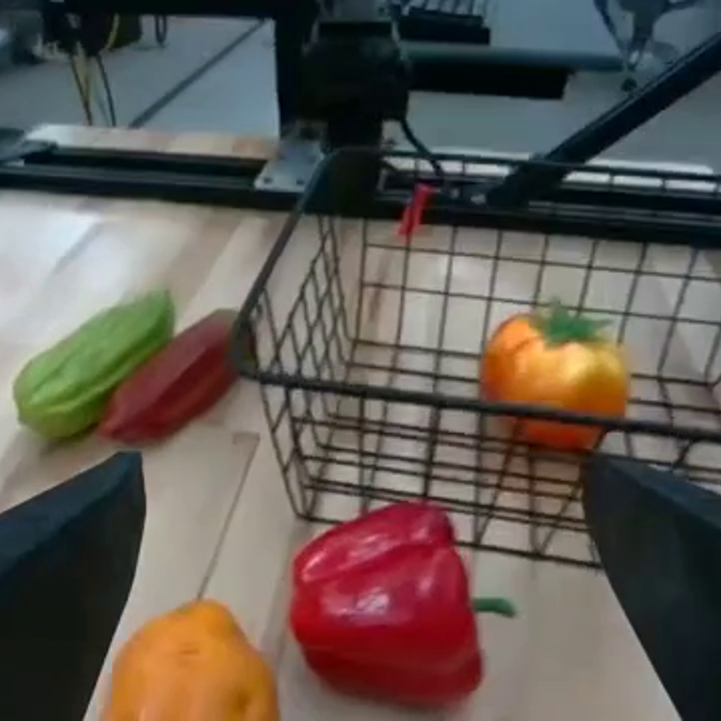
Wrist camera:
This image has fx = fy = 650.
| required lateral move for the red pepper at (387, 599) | Right. |
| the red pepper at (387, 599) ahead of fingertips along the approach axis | 9.7 cm. |
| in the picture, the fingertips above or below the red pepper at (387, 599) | Above. |
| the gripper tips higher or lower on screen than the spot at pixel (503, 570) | Higher. |
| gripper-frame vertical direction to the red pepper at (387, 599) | Down. |
